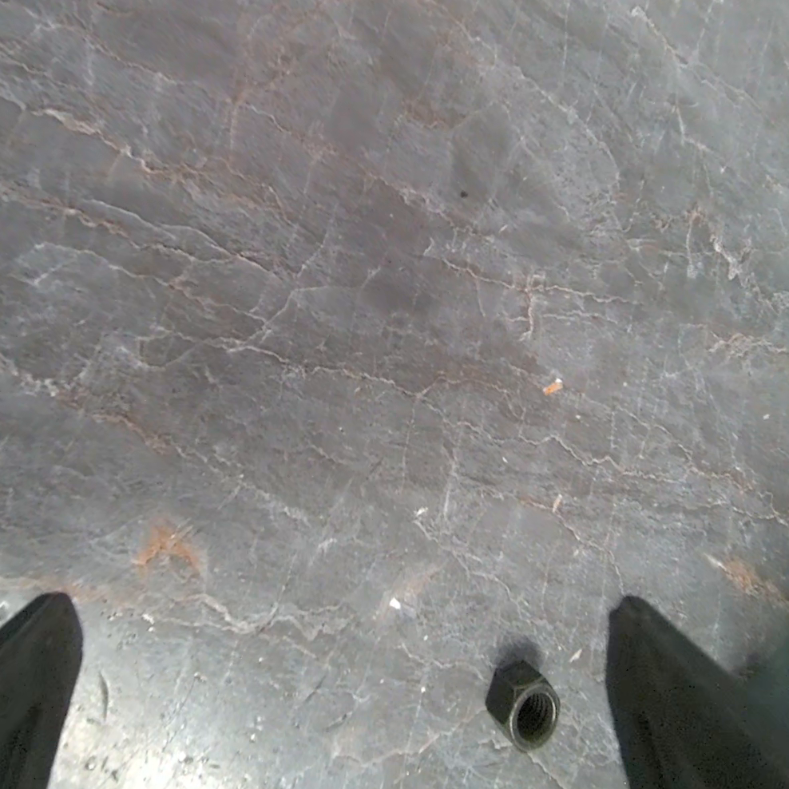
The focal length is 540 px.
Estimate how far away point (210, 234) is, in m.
0.153
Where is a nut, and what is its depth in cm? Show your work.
Position in the image: (520, 697)
Edges: (499, 723), (548, 684)
Apparent span = √((548 − 499)² + (723 − 684)²) = 63 px
Actual span ≈ 2.0 cm
Depth = focal length × actual span ÷ apparent span = 540 × 2.0 ÷ 63 = 17.1 cm
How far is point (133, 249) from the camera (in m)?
0.146
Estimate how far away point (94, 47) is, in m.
0.143
